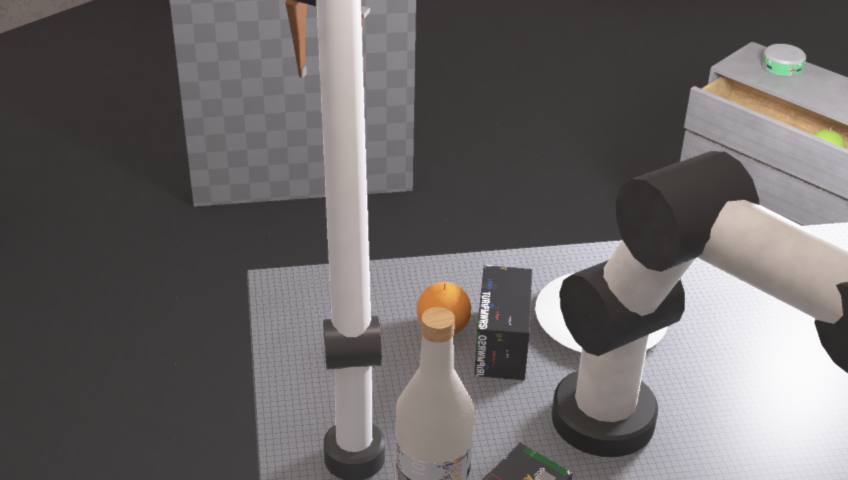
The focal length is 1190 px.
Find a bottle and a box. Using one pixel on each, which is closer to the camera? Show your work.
Bottle: at (434, 410), depth ≈ 111.4 cm
Box: at (503, 323), depth ≈ 142.0 cm
Comparison: 111.4 < 142.0
Closer to the camera: bottle
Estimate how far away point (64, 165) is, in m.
3.089
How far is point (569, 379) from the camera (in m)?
1.406
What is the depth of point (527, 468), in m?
1.301
